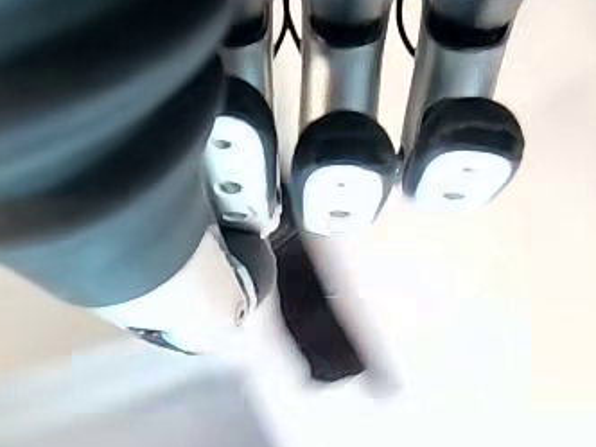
Estimate depth: the point at [79, 291]. Use a full sentence. Answer: The point at [79, 291] appears at a camera distance of 9.0 cm.
how far between the point at [221, 27] and the point at [458, 178]
Use a full sentence. Answer: distance from the point at [221, 27] to the point at [458, 178] is roughly 8.1 cm
Would you say the point at [478, 85] lies more than 21 cm from where the camera is? True or false? Answer: false
What is the distance between the point at [103, 298] and the point at [112, 139], measured point to point? Use a full sentence. Answer: The direct distance between the point at [103, 298] and the point at [112, 139] works out to 3.9 cm.
How far back from the lens is the point at [112, 139]? Use a full sentence. Answer: Along the camera's viewing axis, the point at [112, 139] is 6.5 cm out.
What is the Euclidean distance between the point at [221, 162] and the point at [79, 291]? Use a full sentence. Answer: The actual distance between the point at [221, 162] and the point at [79, 291] is close to 5.6 cm.
